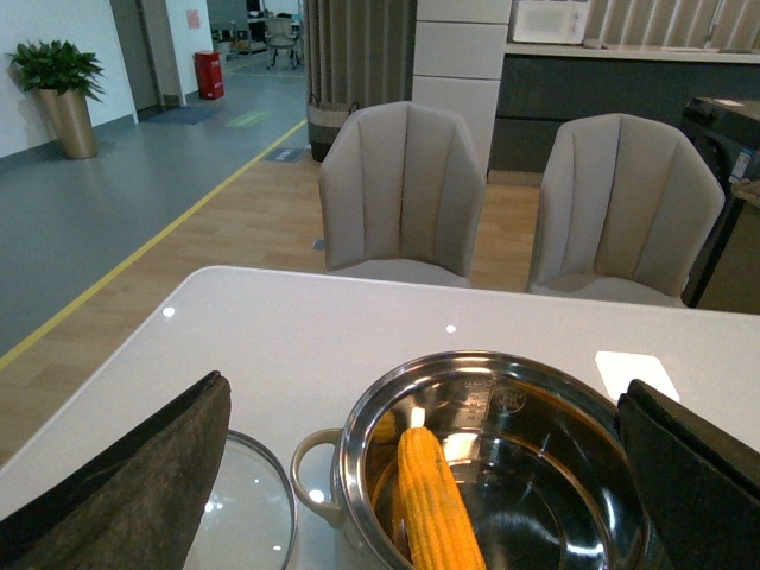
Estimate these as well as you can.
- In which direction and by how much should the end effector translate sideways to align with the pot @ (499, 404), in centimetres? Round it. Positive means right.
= +10
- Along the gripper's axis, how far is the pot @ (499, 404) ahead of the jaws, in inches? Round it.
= 10
